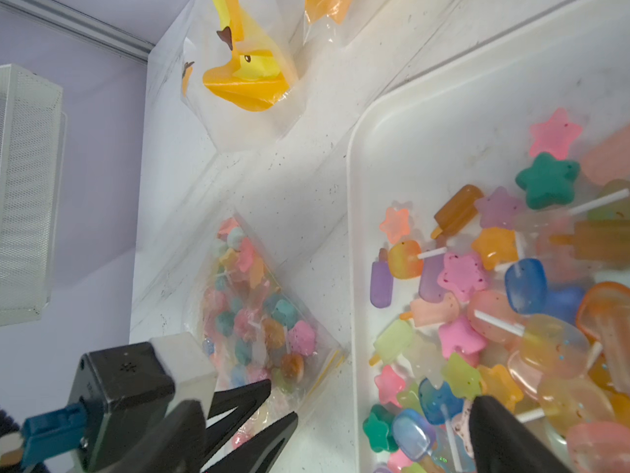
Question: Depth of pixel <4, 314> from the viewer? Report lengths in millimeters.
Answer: I'd say 451 millimeters.

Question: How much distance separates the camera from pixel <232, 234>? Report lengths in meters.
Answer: Close to 0.344 meters.

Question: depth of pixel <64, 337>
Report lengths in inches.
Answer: Around 23.9 inches.

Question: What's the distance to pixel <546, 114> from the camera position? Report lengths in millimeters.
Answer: Approximately 147 millimeters.

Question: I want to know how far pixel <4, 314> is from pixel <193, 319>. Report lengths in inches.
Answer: approx 9.9 inches

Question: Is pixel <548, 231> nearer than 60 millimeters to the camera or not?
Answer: No

